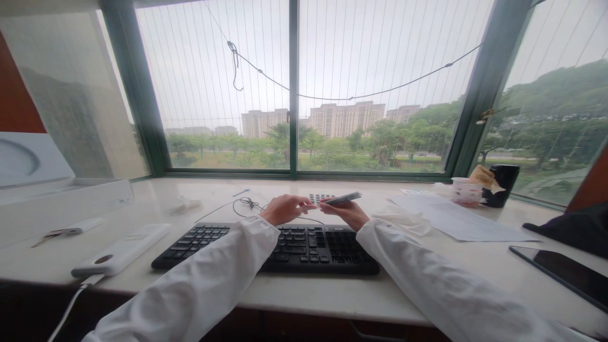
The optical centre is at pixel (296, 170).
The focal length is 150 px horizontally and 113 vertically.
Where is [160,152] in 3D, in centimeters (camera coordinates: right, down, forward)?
(-96.1, -16.9, 103.9)

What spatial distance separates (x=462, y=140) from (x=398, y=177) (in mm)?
410

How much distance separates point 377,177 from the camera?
0.904 metres

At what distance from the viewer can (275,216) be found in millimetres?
320

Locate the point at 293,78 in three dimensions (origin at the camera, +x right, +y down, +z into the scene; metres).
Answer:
(-0.013, -0.621, 0.753)

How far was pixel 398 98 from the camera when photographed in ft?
16.249

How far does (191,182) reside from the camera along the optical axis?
895mm

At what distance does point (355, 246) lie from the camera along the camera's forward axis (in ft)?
1.060

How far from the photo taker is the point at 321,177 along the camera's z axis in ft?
3.020

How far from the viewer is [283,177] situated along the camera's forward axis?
0.961 metres

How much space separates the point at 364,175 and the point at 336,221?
56.7 cm

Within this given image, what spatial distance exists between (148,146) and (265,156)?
17.739 ft

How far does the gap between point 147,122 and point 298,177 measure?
1.047m

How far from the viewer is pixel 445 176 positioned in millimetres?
880

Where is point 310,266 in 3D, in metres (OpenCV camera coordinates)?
(0.027, 0.238, 0.275)

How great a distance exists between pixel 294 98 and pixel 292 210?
30.97 inches

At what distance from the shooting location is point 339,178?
917 millimetres

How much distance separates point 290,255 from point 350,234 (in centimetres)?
16.0
